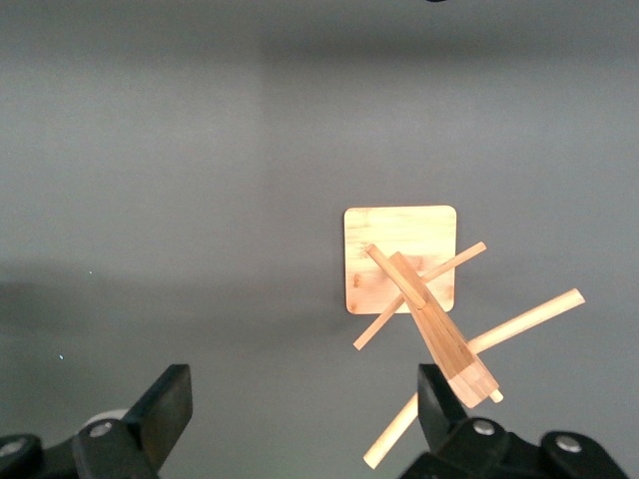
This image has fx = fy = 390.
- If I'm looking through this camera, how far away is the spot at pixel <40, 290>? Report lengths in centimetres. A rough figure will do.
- 61 cm from the camera.
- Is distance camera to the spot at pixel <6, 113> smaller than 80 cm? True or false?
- true
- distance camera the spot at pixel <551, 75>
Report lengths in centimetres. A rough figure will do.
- 53 cm, roughly.
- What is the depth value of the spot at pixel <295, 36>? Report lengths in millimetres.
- 527 mm from the camera.
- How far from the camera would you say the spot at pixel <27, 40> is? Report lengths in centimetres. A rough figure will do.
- Depth: 54 cm.
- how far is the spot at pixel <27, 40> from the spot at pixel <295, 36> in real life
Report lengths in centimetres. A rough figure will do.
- 38 cm or so.
